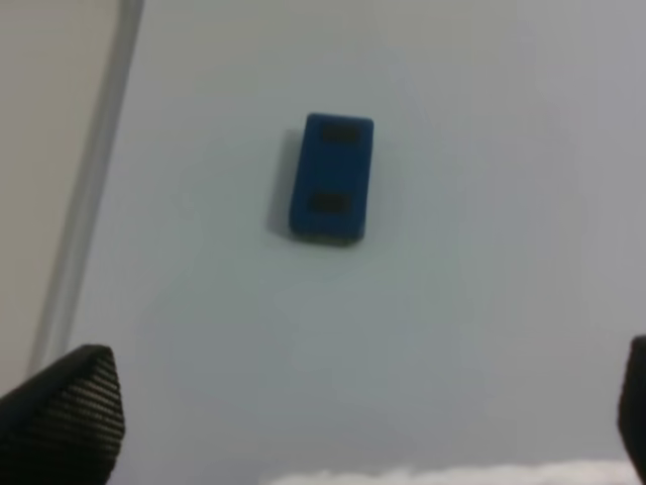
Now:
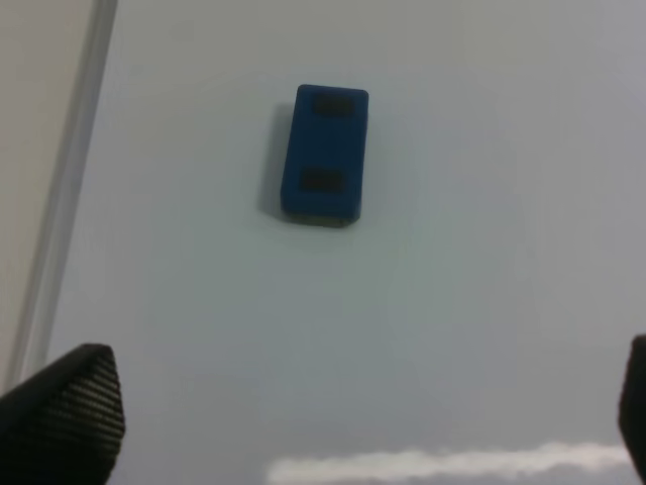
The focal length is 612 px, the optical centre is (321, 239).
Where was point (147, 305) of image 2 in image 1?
[160, 319]
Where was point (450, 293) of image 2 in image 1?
[450, 312]
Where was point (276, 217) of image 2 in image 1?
[284, 236]
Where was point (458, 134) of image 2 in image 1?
[460, 159]
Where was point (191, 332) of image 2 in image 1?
[201, 346]
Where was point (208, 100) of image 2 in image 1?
[221, 124]
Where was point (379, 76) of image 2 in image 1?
[384, 102]
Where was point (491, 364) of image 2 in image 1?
[488, 380]
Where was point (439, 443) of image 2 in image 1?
[438, 455]
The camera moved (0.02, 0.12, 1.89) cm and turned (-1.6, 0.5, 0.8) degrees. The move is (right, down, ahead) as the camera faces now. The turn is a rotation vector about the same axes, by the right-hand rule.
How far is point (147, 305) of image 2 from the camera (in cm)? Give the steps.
In image 1: (160, 319)
Lens distortion: small
Corrected for the turn = (160, 319) rotated by (1.6, -0.5, -0.8) degrees = (156, 304)
Disparity in x = 156 - 147 = 9 px, too small to triangulate
Depth ≈ 40.0 cm
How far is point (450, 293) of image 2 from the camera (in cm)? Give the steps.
In image 1: (450, 312)
Lens distortion: small
Corrected for the turn = (450, 312) rotated by (1.6, -0.5, -0.8) degrees = (445, 293)
Disparity in x = 445 - 450 = -5 px, too small to triangulate
Depth ≈ 40.7 cm
